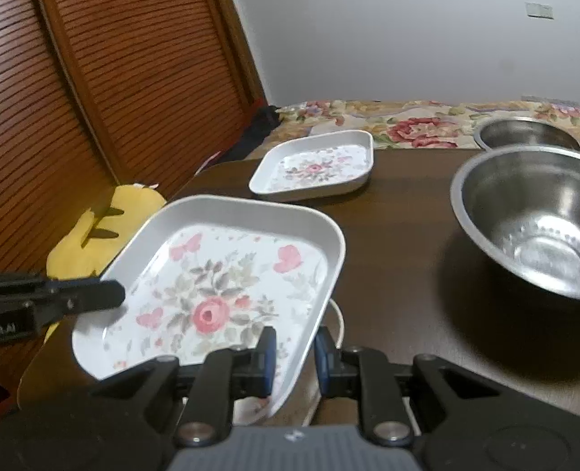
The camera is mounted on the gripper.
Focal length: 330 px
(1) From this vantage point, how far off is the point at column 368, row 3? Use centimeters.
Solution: About 164.9cm
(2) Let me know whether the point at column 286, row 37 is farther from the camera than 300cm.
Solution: No
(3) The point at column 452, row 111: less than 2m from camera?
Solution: Yes
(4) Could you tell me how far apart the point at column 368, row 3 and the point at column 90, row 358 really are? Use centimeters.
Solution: About 219.9cm
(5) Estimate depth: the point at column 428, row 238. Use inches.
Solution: About 10.6in
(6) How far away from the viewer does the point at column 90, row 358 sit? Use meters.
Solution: About 0.161m
